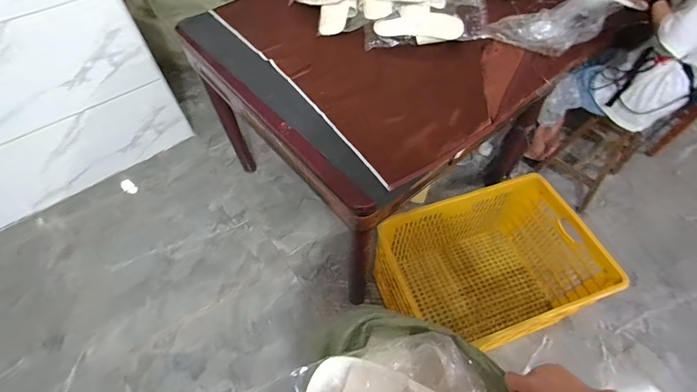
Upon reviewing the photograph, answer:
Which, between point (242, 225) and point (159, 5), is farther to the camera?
point (159, 5)

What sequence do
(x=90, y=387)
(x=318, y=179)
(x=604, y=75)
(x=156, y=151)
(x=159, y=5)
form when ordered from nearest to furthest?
(x=318, y=179), (x=90, y=387), (x=604, y=75), (x=156, y=151), (x=159, y=5)

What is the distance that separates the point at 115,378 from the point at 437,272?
4.341 ft

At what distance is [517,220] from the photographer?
153.5 cm

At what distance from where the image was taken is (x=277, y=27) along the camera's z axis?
1.201 meters

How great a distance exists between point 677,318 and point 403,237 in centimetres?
122.6

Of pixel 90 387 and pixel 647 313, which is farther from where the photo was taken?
pixel 647 313

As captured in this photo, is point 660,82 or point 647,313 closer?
point 660,82

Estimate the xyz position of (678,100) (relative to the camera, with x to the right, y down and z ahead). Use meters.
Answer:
(1.239, -0.357, 1.274)

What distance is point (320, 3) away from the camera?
1199mm

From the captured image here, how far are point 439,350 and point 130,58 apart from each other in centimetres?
178.1

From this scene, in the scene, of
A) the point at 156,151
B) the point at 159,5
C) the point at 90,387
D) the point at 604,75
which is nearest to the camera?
the point at 90,387

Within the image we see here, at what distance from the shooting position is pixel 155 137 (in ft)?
6.179

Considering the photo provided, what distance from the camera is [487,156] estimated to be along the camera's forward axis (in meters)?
1.897

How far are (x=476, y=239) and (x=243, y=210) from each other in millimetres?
1129

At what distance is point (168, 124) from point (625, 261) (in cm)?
240.6

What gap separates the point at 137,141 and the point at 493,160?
195.6 cm

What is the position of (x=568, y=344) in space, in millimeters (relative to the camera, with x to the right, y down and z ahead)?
(881, 597, 1362)

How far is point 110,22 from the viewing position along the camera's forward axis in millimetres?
1445

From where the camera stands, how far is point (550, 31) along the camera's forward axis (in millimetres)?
1055

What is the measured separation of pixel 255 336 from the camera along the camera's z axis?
1352mm

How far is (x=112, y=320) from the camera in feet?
4.469

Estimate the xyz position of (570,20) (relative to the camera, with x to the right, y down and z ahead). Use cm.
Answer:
(77.1, -61.1, 118.2)
